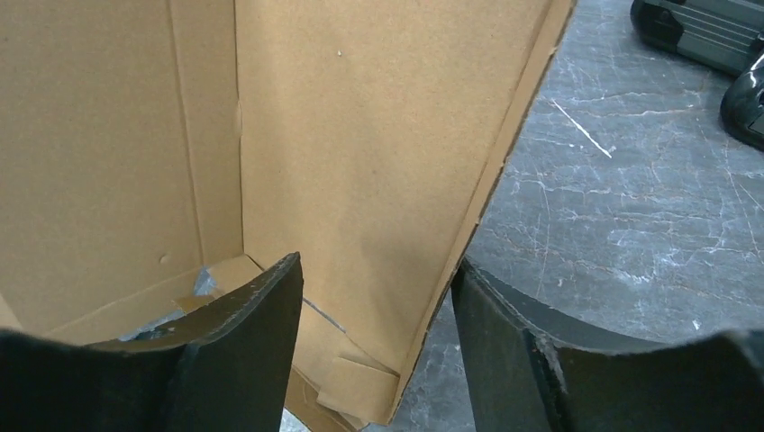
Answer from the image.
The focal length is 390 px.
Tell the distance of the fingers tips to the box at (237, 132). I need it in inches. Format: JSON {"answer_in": 4.1}
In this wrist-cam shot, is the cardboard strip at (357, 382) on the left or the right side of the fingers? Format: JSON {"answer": "left"}
